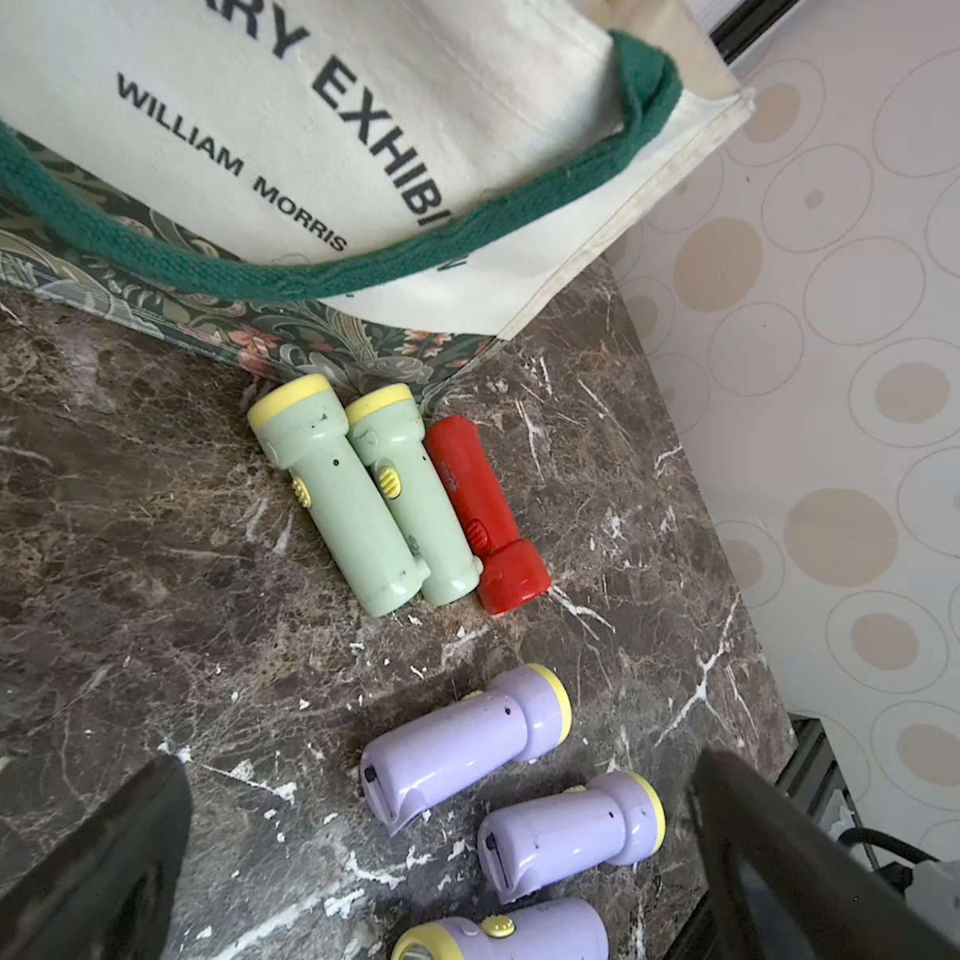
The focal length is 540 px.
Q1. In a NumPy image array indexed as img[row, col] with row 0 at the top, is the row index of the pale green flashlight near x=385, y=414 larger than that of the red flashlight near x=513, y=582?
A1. no

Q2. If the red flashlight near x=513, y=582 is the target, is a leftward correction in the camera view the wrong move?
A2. yes

